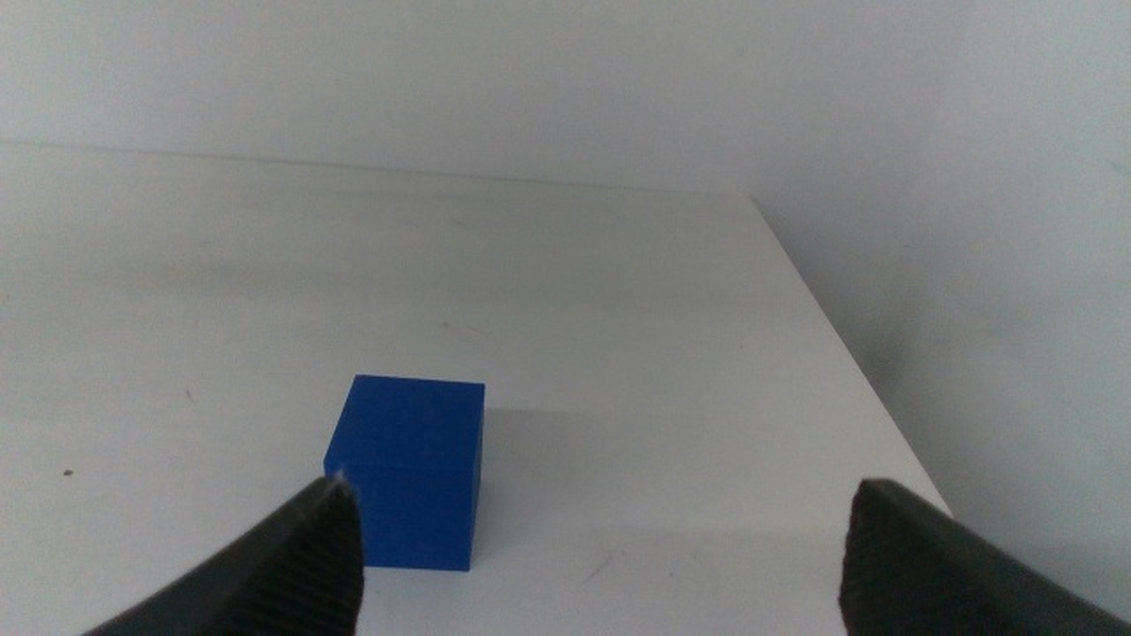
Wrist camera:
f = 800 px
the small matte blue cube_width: 5.3 centimeters
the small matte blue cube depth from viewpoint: 26.8 centimeters
